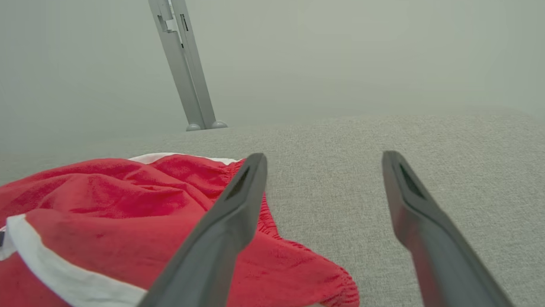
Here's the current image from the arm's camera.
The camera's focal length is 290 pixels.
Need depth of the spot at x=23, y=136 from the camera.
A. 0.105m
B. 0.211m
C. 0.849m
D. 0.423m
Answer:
C
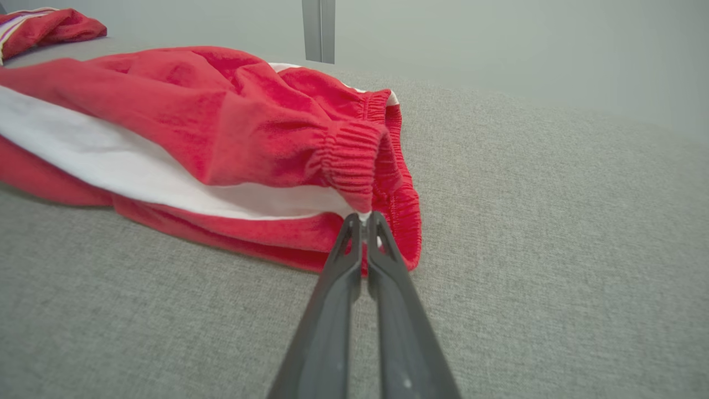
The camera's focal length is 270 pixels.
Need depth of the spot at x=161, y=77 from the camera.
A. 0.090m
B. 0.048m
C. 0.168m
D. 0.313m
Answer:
C
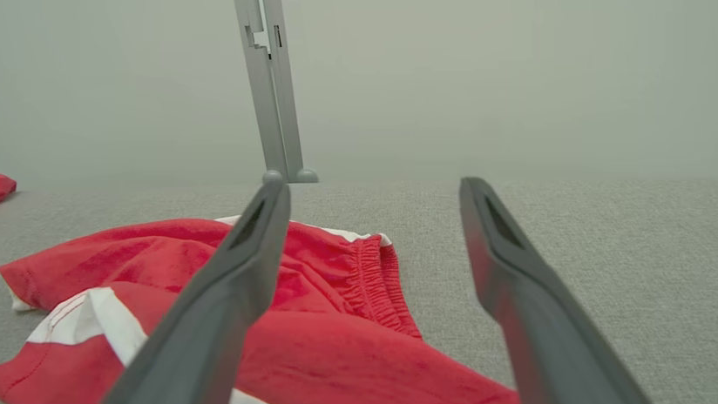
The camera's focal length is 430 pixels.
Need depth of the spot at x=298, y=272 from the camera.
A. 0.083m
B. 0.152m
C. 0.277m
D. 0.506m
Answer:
C
